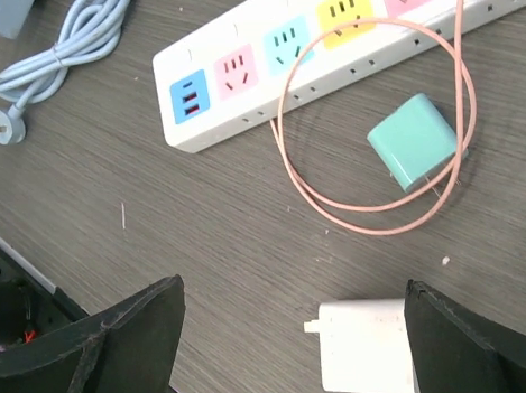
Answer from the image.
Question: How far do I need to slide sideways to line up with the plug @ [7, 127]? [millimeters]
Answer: 302mm left.

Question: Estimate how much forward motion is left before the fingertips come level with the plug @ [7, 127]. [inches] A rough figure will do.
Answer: 12in.

